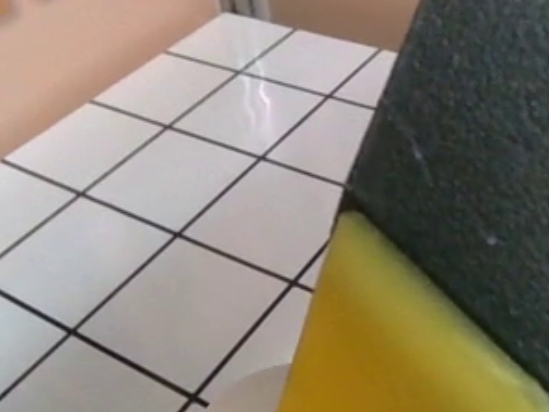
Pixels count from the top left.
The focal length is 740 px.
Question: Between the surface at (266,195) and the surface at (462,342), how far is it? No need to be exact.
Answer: approximately 50cm

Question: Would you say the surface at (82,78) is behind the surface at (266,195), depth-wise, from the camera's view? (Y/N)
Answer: Y

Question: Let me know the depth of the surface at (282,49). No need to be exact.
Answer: approximately 72cm

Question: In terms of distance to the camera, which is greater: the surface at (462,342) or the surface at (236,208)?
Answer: the surface at (236,208)

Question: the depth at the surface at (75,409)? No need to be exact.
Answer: approximately 43cm

